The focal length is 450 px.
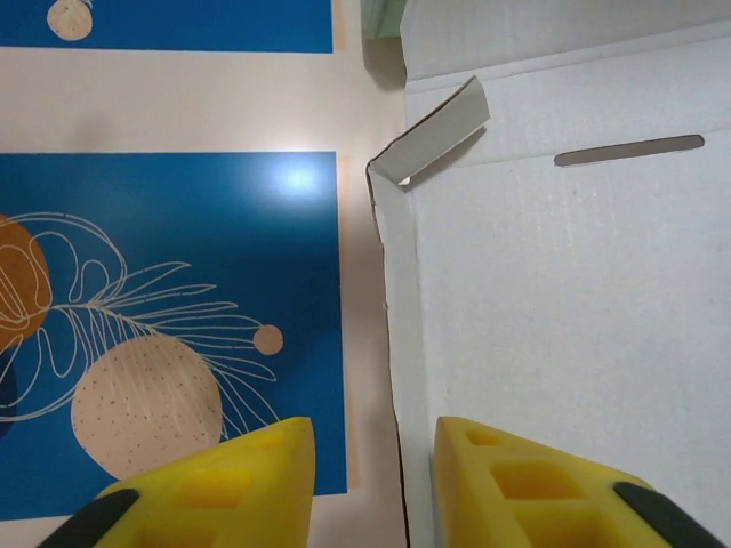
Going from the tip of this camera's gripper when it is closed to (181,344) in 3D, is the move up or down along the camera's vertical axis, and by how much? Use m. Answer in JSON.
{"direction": "down", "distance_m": 0.049}

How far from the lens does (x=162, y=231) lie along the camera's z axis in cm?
53.2

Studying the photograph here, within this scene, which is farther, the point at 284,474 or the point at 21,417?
the point at 21,417

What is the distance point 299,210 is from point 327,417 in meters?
0.252

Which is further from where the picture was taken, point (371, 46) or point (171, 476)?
point (371, 46)

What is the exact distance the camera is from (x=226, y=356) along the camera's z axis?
1.751ft

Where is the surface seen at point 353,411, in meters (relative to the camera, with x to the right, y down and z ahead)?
(-0.015, 0.167, 0.544)

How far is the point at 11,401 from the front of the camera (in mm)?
509

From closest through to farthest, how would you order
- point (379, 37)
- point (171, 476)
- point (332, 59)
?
point (171, 476) → point (379, 37) → point (332, 59)

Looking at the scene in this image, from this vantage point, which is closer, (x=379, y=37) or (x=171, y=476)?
(x=171, y=476)

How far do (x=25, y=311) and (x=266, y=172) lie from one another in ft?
1.054

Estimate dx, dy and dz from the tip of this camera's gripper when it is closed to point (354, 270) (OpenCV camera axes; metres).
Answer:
(-0.016, -0.039, 0.457)

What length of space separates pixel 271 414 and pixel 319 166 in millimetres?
306

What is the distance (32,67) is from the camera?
0.525m

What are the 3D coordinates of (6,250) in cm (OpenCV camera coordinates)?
(-41.7, -2.6, 51.5)

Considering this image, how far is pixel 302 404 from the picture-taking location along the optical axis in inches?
21.23

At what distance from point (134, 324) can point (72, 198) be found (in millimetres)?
166

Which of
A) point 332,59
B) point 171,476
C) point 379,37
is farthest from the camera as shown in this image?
point 332,59

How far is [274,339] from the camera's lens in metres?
0.539

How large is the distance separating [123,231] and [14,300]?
146 millimetres

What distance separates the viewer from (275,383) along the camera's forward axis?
538mm

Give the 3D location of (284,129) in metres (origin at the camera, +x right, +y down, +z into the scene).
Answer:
(-0.100, -0.176, 0.550)

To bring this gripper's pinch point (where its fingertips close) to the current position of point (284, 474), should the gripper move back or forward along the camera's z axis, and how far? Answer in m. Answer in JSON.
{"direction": "back", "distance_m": 0.023}

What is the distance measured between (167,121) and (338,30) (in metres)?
0.240

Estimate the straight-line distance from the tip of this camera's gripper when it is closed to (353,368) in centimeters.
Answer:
45.9

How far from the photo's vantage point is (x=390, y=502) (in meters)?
0.542

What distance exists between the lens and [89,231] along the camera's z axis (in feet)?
1.720
